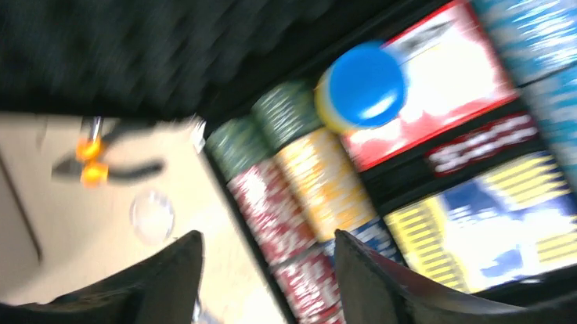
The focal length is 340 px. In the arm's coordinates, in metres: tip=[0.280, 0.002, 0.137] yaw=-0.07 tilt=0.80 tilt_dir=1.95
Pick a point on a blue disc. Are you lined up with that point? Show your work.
Blue disc: pixel (366, 83)
Where the gripper would land if lowered vertically: (318, 208)
Error right in the image ≈ 0.028 m
Error up in the image ≈ 0.077 m
Image right, in the arm's axes = (cos(yaw), sin(yaw)) = (cos(-0.07), sin(-0.07)) = (0.998, -0.070)
Image up, in the arm's axes = (-sin(yaw), cos(yaw)) = (0.070, 0.998)
Move = error right × image right + error up × image up = 0.028 × (0.998, -0.070) + 0.077 × (0.070, 0.998) = (0.033, 0.075) m
New position = tip + move = (0.280, 0.002) + (0.033, 0.075) = (0.313, 0.077) m
Distance to move = √(0.033² + 0.075²) = 0.082 m
Lined up (within 0.02 m)? 0.082 ≥ 0.02, so no
